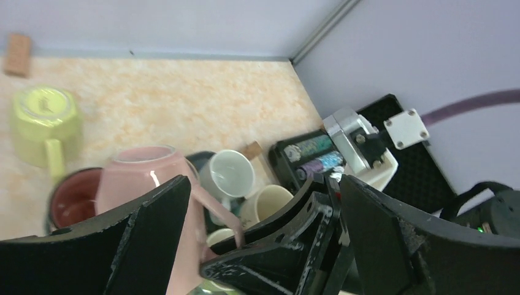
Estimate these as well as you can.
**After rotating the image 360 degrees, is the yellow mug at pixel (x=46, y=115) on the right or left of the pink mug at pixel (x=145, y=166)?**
left

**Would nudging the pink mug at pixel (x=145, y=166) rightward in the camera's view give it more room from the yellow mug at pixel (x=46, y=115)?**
yes

